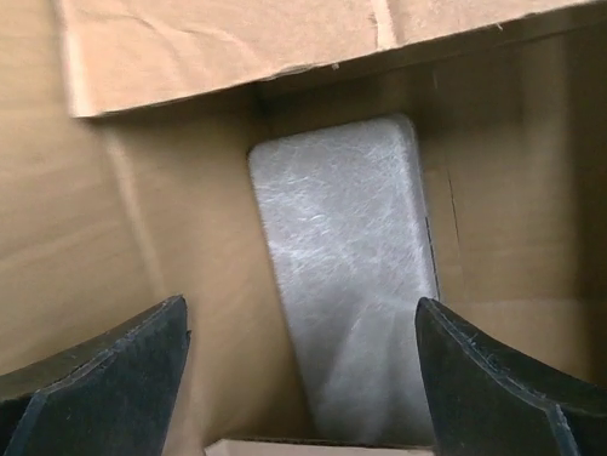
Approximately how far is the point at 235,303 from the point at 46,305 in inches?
2.98

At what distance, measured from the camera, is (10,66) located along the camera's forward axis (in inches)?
4.73

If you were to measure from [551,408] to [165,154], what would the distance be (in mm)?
136

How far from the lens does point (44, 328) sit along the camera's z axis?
0.121 metres

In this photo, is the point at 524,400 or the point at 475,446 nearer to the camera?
the point at 524,400

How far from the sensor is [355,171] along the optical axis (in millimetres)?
179

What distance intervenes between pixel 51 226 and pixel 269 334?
10.3cm

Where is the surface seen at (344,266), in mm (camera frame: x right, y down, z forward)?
(17, 15, 191)

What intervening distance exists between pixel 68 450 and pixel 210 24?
0.322 feet

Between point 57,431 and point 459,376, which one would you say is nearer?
point 57,431

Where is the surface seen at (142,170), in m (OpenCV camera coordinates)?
(-0.051, -0.018, 0.153)

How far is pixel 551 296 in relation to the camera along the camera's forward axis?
205 mm

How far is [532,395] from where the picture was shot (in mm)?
73

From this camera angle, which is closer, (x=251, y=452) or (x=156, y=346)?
(x=156, y=346)

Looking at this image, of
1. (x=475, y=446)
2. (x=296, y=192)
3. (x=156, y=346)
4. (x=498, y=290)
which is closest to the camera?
(x=475, y=446)

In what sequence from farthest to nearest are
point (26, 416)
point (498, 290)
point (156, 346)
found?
point (498, 290) → point (156, 346) → point (26, 416)

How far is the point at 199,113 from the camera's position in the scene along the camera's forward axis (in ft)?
0.587

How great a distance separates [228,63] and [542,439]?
0.104m

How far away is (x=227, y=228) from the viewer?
7.32 inches

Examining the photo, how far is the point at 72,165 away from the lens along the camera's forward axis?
5.19 inches

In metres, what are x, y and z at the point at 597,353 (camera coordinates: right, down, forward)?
(0.127, 0.054, 0.198)

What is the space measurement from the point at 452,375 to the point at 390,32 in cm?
7.9

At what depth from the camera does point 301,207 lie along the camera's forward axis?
192 millimetres
